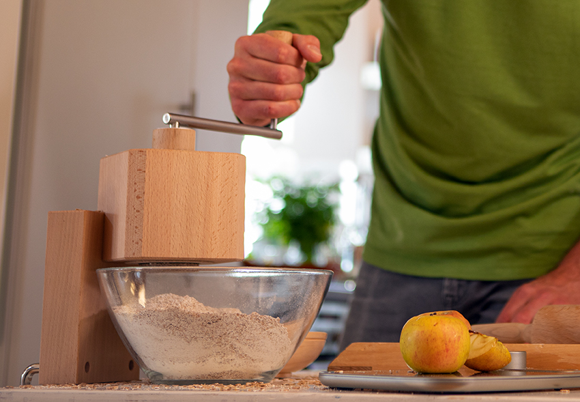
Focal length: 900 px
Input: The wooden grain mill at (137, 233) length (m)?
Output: 0.331
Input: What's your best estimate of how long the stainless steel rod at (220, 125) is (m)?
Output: 0.133
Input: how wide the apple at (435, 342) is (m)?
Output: 0.067
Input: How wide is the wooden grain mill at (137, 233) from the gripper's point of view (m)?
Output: 0.194
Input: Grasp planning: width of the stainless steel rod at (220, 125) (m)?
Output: 0.011
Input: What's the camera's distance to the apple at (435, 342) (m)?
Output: 0.860
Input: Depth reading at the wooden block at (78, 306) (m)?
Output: 0.941
